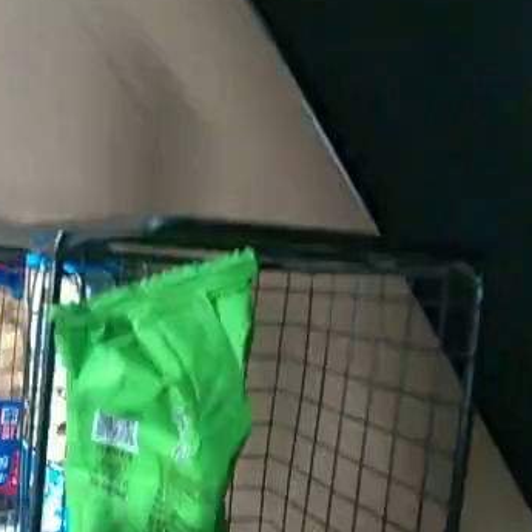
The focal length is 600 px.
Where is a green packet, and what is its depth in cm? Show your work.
Position in the image: (154, 350)
Opposite edges: (67, 452), (242, 444)
Apparent span = sqrt((242 - 67)**2 + (452 - 444)**2) = 175 px
Real span ~ 4.9 cm
Depth = focal length * real span / apparent span = 600 * 4.9 / 175 = 16.8 cm
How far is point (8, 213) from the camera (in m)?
0.516
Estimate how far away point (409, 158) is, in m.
0.572
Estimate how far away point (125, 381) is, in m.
0.158
